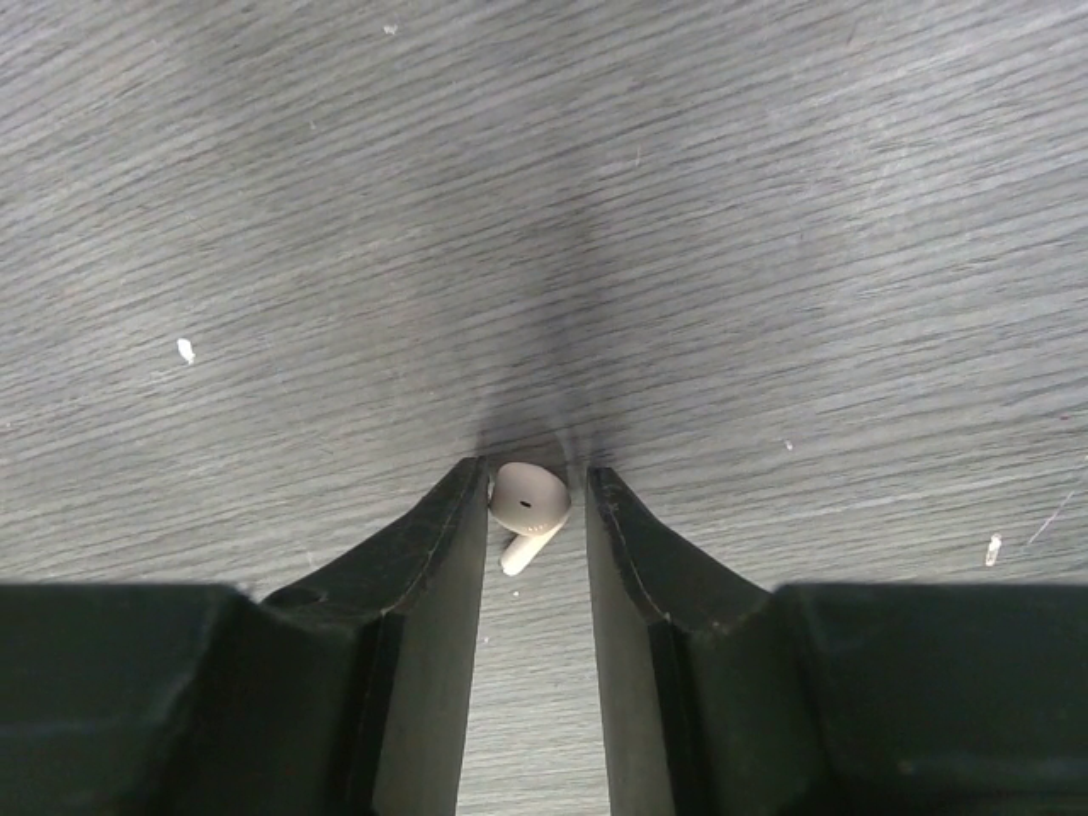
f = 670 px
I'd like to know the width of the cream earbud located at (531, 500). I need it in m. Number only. 0.017
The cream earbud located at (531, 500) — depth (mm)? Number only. 148
